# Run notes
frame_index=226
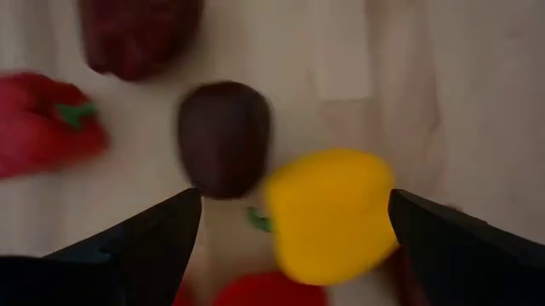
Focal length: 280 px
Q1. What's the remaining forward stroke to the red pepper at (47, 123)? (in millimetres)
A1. 74

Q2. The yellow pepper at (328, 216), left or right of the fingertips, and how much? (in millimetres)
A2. right by 20

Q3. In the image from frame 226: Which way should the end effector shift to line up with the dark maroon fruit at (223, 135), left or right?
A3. left

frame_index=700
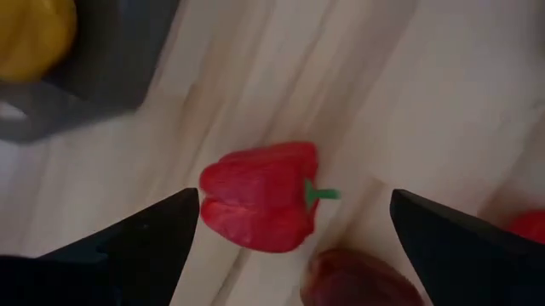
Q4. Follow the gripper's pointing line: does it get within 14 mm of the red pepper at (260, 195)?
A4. No

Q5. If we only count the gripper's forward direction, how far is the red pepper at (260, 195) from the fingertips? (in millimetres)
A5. 44

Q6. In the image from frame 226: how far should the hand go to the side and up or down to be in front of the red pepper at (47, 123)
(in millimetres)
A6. left by 156, up by 15

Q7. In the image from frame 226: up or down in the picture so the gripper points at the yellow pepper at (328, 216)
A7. down

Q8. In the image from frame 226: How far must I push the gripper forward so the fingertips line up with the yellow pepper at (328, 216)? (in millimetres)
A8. 37

